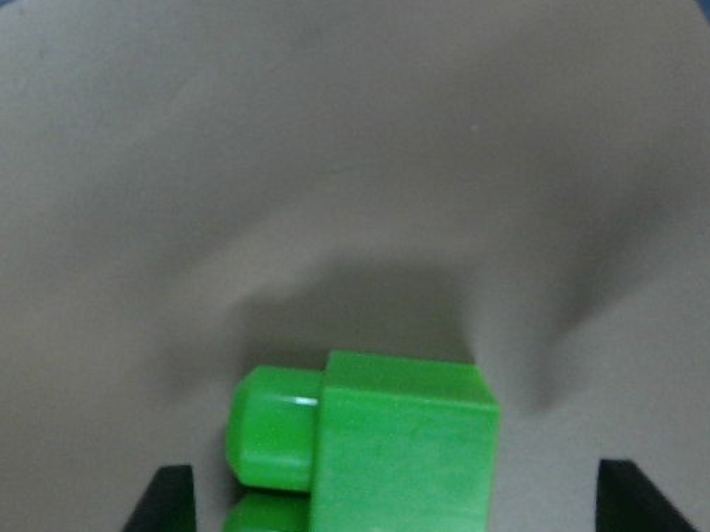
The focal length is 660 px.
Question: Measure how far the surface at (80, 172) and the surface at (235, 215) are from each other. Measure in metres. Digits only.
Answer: 0.040

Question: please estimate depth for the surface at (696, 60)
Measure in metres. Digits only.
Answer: 0.158

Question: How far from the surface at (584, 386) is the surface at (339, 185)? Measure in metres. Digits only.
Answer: 0.080

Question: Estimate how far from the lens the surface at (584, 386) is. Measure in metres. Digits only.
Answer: 0.169

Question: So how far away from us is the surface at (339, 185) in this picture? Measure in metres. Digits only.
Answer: 0.164

